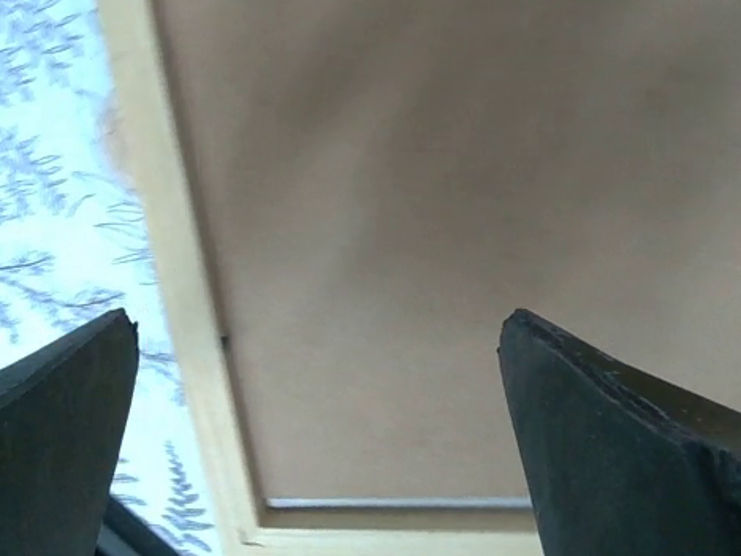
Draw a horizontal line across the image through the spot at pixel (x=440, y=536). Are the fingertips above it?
Yes.

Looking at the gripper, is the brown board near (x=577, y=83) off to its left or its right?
The brown board near (x=577, y=83)? right.

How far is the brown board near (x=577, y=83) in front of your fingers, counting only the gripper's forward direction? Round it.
5 centimetres ahead.

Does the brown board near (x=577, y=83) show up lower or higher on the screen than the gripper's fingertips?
The brown board near (x=577, y=83) is higher in the picture.

